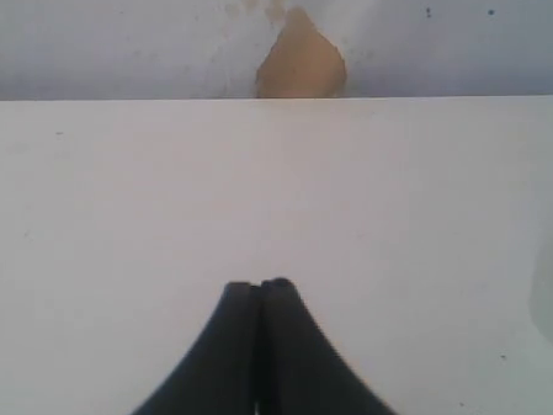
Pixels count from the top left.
**Question:** Give the depth of the point at (x=527, y=344) relative to the camera.
**Answer:** About 34.1 cm.

**Question:** Give the depth of the point at (x=320, y=179) relative to the camera.
**Answer:** About 47.9 cm.

**Question:** Give the depth of the point at (x=329, y=216) relative to the camera.
**Answer:** About 43.6 cm.

**Question:** Give the depth of the point at (x=110, y=219) relative to the camera.
**Answer:** About 42.4 cm.

**Question:** Give the depth of the point at (x=419, y=182) relative to the camera.
**Answer:** About 47.9 cm.

**Question:** Give the depth of the point at (x=125, y=301) relative to the camera.
**Answer:** About 35.5 cm.

